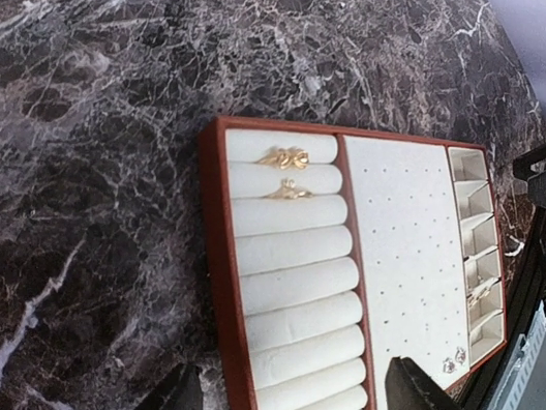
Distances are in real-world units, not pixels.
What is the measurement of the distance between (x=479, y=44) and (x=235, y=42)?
0.317m

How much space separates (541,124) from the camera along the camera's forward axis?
40.8cm

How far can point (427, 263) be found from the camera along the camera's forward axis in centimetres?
17.7

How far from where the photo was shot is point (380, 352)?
150 mm

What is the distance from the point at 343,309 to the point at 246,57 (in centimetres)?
12.6

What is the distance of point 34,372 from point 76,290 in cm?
3.7

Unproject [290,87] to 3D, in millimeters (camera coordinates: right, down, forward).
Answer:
(9, -60, 176)

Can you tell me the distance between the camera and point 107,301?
4.70 inches

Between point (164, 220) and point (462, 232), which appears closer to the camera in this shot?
point (164, 220)

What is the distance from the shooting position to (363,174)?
161 mm

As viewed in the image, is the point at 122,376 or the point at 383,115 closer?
the point at 122,376

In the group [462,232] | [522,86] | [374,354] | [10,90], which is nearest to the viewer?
[10,90]

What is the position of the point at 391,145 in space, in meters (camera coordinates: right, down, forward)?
(0.061, -0.031, 0.175)

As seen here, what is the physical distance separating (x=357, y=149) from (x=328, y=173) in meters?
0.022

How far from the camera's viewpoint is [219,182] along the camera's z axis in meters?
0.128

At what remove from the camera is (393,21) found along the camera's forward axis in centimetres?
23.7

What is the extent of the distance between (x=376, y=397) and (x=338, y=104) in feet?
0.507

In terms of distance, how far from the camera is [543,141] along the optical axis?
40.0cm

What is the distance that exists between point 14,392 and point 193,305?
3.21 inches

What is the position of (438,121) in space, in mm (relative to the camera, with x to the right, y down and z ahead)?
(126, -63, 245)

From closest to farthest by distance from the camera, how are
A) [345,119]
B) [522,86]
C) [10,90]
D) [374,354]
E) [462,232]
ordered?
[10,90] < [374,354] < [345,119] < [462,232] < [522,86]

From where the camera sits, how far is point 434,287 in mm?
177
